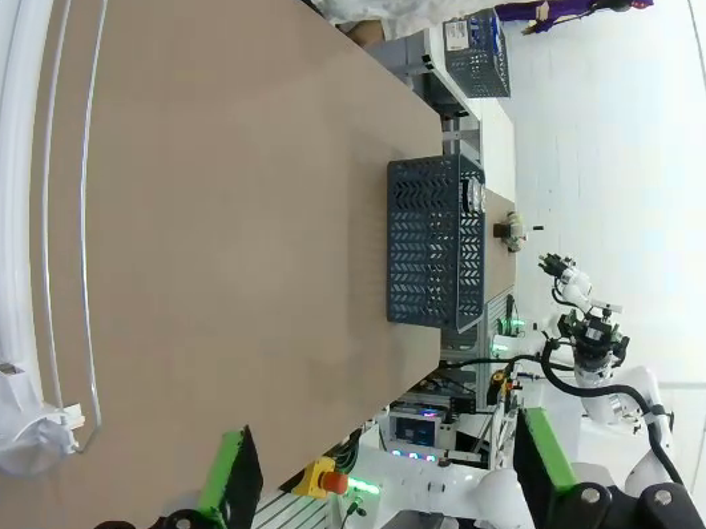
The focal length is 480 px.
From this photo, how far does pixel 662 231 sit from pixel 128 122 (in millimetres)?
4101

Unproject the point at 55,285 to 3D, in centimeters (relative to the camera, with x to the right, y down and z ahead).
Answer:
(-20.6, 1.3, 29.1)

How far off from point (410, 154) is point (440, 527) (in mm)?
3466

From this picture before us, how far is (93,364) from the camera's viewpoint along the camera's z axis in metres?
0.319

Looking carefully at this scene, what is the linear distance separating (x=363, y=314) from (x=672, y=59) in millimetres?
4224

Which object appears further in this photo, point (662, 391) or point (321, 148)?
point (662, 391)

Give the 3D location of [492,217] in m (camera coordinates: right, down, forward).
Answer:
(0.725, -0.249, 2.442)

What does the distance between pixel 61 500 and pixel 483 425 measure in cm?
257.0

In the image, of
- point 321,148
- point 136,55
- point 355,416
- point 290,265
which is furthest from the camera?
point 355,416

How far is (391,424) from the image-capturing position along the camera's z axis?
283.1cm

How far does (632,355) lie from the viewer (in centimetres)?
351.0

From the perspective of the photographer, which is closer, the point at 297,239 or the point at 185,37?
the point at 185,37

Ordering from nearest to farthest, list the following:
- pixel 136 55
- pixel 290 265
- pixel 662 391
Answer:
pixel 136 55 → pixel 290 265 → pixel 662 391

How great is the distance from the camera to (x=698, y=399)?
10.419 feet

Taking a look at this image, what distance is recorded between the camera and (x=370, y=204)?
743 millimetres

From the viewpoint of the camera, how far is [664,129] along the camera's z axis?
339.1 centimetres

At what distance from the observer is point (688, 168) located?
10.808 feet

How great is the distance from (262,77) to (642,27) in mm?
4422

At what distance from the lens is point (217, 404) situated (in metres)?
0.443

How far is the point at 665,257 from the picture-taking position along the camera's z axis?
3.398 m

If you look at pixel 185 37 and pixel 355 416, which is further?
pixel 355 416

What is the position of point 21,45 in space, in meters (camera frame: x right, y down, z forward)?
(-0.217, -0.145, 0.241)
